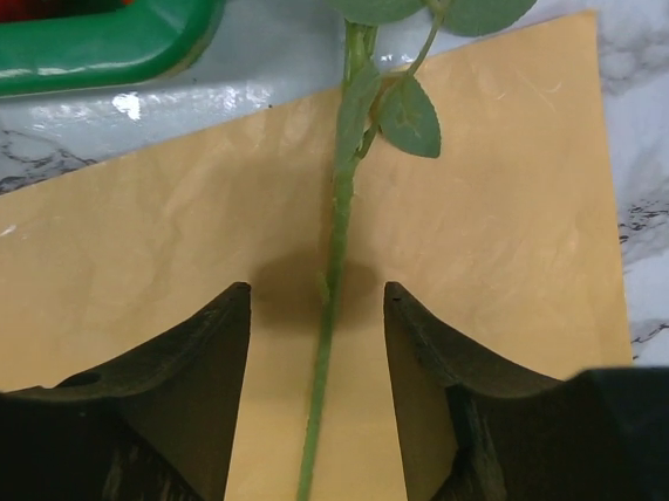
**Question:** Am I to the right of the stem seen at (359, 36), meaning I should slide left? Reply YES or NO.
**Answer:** NO

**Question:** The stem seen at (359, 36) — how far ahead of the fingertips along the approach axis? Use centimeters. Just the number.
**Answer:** 4.1

